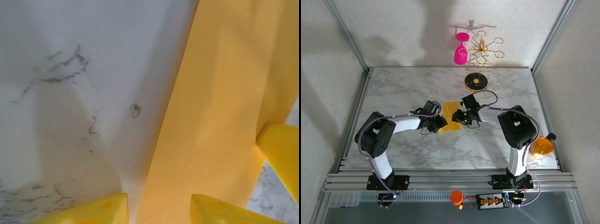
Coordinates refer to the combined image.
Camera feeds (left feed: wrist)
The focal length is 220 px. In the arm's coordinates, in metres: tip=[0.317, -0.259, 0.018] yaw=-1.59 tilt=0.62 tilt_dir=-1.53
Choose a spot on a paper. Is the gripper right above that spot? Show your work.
Paper: pixel (221, 114)
Where the gripper would land: (151, 196)
Offset right in the image ≈ 0.039 m
Offset up in the image ≈ 0.032 m
Image right, in the arm's axes = (cos(yaw), sin(yaw)) = (cos(-1.59), sin(-1.59)) = (-0.019, -1.000)
Image up, in the arm's axes = (-sin(yaw), cos(yaw)) = (1.000, -0.019)
Move = offset right * image right + offset up * image up = 0.039 * (-0.019, -1.000) + 0.032 * (1.000, -0.019) = (0.031, -0.040) m
Goal = tip + move = (0.317, -0.259) + (0.031, -0.040) = (0.348, -0.299) m
Length of the move = sqrt(0.031^2 + (-0.040)^2) = 0.051 m
Lined up (within 0.02 m)? 0.051 >= 0.02, so no
